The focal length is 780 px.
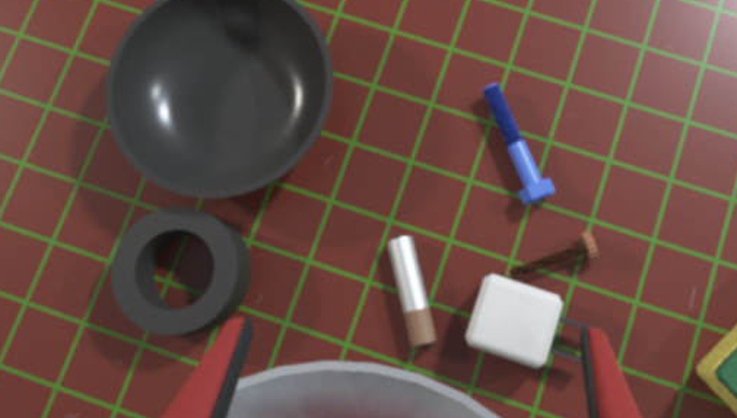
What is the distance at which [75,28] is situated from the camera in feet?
1.212

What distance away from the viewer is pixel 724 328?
0.309 meters

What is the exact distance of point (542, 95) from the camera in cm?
33.4

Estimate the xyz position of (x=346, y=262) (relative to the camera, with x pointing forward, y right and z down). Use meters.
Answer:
(0.336, -0.009, 0.022)

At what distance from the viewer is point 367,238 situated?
336mm

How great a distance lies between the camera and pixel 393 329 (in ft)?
1.080

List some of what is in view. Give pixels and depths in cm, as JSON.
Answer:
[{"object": "battery", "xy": [412, 291], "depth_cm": 32.0}, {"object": "plug", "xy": [515, 322], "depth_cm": 30.2}, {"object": "bowl", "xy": [219, 88], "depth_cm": 35.1}, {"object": "bolt", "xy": [559, 256], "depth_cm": 31.6}]

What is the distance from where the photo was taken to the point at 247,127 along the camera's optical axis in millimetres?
347

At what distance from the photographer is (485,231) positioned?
32.9 centimetres

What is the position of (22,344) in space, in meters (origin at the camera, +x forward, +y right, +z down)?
(0.351, -0.142, 0.055)

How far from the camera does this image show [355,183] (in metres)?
0.340
